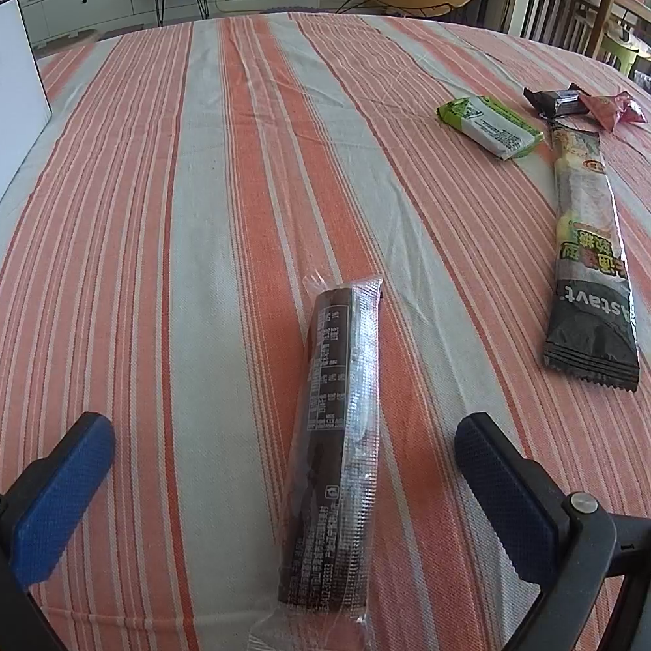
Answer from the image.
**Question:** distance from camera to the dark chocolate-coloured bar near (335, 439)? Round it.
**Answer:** 10 cm from the camera.

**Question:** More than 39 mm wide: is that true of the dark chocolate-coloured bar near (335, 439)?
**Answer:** No.

